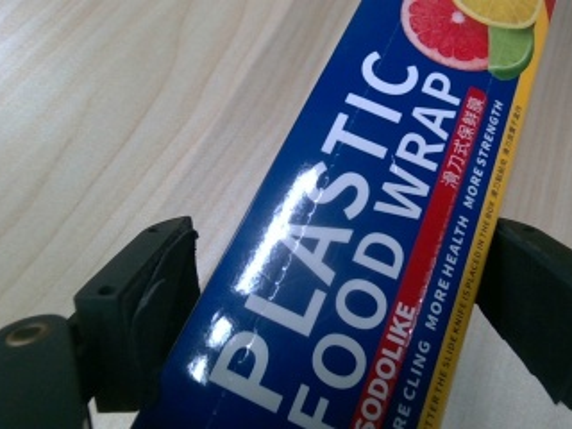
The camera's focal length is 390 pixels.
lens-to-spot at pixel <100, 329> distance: 6 cm
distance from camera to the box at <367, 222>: 8 cm
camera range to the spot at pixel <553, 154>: 15 cm
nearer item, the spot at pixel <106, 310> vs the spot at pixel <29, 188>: The spot at pixel <106, 310>
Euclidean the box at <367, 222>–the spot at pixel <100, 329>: 5 cm
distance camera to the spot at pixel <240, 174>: 14 cm
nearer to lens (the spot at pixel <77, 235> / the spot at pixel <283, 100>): The spot at pixel <77, 235>
